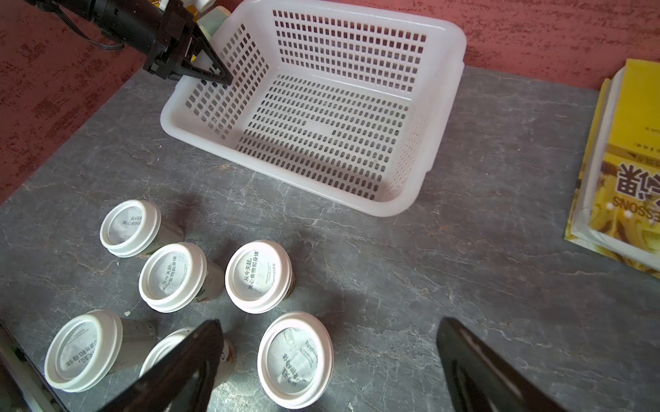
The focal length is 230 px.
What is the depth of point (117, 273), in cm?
35.7
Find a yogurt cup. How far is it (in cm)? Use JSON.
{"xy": [101, 342], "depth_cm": 23.9}
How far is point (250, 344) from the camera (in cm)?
29.1
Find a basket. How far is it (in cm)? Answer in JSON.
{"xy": [331, 112], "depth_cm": 39.9}
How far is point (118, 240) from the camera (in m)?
0.30
